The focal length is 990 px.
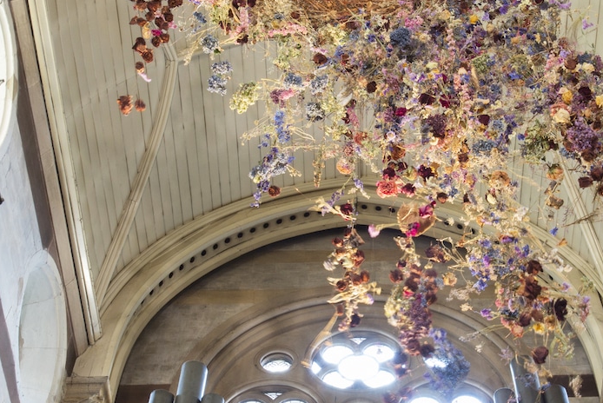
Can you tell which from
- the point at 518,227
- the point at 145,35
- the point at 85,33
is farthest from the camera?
the point at 85,33

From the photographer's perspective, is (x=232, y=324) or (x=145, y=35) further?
(x=232, y=324)

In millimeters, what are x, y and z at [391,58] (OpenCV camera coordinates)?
(568, -903, 6246)

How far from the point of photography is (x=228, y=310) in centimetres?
992

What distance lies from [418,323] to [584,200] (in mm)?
4360

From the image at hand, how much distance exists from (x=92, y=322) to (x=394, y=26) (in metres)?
4.14

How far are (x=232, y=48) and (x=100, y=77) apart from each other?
1441 mm

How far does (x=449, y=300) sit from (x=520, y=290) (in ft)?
13.6

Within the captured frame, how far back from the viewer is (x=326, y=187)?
1097cm

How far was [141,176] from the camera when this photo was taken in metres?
9.85

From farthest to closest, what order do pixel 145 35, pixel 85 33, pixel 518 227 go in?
pixel 85 33 > pixel 145 35 > pixel 518 227

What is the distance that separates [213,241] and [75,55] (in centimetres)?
254

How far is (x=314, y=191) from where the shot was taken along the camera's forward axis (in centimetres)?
1093

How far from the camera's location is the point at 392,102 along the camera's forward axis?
6.24 meters

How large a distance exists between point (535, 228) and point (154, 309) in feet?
12.7

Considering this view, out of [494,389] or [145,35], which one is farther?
[494,389]

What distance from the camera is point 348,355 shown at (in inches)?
371

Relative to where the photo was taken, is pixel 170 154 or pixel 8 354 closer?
pixel 8 354

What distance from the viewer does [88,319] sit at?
28.9 ft

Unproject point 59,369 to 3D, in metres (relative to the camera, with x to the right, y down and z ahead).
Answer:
(-1.97, 1.37, 8.28)

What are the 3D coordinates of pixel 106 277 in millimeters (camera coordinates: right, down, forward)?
(-1801, 703, 9359)

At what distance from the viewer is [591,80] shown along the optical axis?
5908 millimetres

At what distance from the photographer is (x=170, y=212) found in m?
10.3
